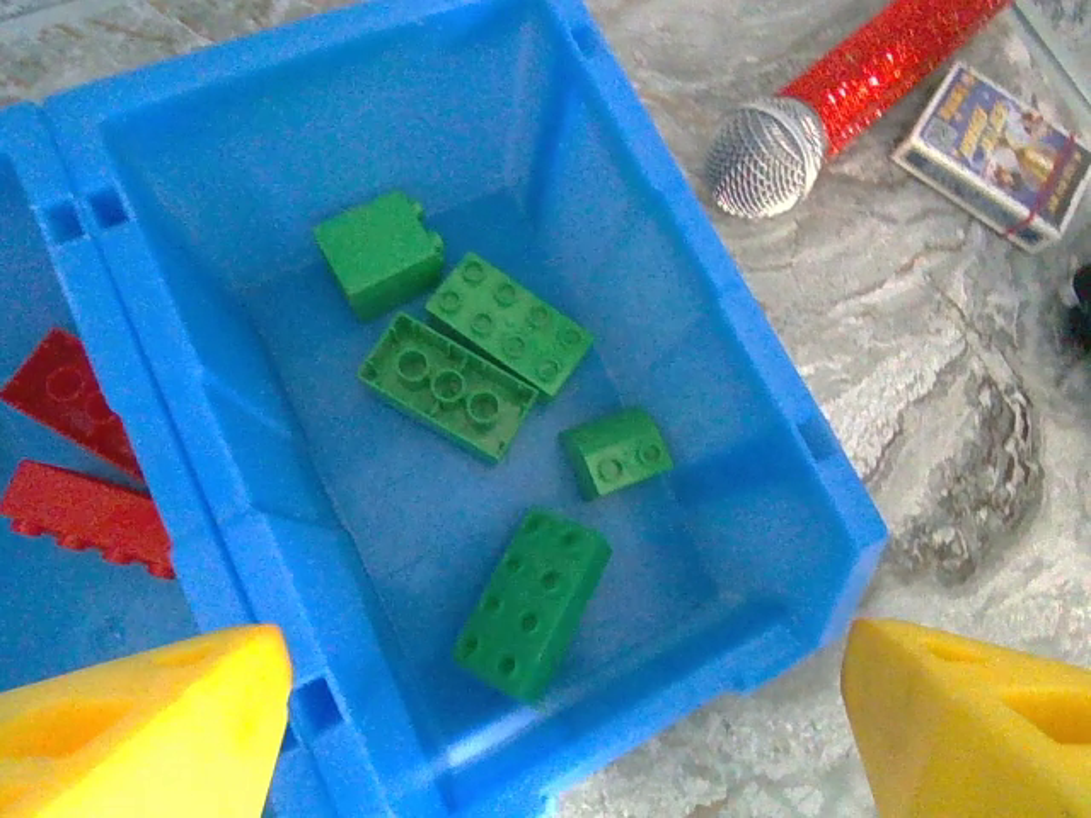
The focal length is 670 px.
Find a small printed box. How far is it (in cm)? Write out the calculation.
Position in the image: (992, 152)
Opposite edges: (968, 208), (1035, 109)
Span in the image = √((1035 - 968)² + (208 - 109)²) = 120 px
Actual span ≈ 6.3 cm
Distance = focal length × actual span / span in the image = 670 × 6.3 / 120 = 35.2 cm
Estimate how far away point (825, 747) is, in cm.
27.3
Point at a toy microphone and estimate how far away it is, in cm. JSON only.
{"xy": [767, 152], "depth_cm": 28.0}
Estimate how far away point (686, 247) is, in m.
0.19
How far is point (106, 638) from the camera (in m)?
0.24
